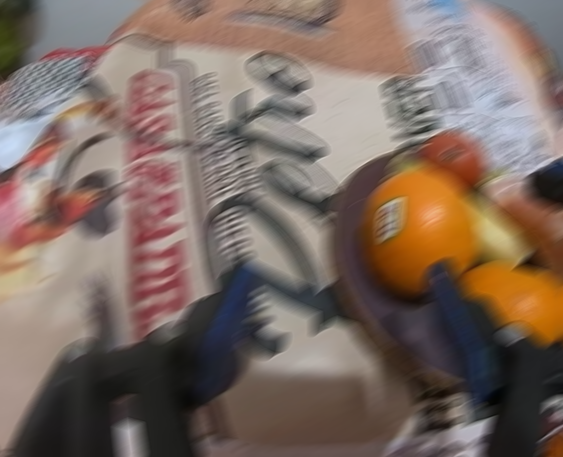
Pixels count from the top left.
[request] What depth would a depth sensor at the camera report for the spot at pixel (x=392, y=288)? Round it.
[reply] The depth of the spot at pixel (x=392, y=288) is 17 centimetres.
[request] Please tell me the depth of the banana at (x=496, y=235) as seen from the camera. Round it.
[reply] The distance between the lens and the banana at (x=496, y=235) is 17 centimetres.
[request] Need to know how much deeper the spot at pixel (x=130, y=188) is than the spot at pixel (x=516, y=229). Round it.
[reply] The extra depth of the spot at pixel (x=130, y=188) over the spot at pixel (x=516, y=229) is 4 centimetres.
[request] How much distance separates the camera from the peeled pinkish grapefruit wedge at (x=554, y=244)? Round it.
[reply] The z-distance from the camera to the peeled pinkish grapefruit wedge at (x=554, y=244) is 15 centimetres.
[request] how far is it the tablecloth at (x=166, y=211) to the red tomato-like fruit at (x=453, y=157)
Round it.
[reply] The Euclidean distance from the tablecloth at (x=166, y=211) to the red tomato-like fruit at (x=453, y=157) measures 20 centimetres.
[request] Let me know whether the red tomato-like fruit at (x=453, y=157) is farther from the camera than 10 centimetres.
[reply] yes
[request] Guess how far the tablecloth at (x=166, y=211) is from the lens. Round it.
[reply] From where the picture was taken, the tablecloth at (x=166, y=211) is about 23 centimetres away.
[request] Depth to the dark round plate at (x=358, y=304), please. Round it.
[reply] The distance between the lens and the dark round plate at (x=358, y=304) is 17 centimetres.
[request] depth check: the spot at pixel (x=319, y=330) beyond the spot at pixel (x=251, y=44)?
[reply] no
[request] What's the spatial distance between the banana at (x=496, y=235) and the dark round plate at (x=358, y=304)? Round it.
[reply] Between the banana at (x=496, y=235) and the dark round plate at (x=358, y=304), the distance is 10 centimetres.
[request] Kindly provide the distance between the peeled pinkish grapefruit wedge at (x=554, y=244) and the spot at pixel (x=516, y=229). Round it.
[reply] The vector from the peeled pinkish grapefruit wedge at (x=554, y=244) to the spot at pixel (x=516, y=229) has a length of 3 centimetres.
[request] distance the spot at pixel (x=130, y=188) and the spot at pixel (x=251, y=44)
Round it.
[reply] In the real scene, the spot at pixel (x=130, y=188) and the spot at pixel (x=251, y=44) are separated by 21 centimetres, point to point.
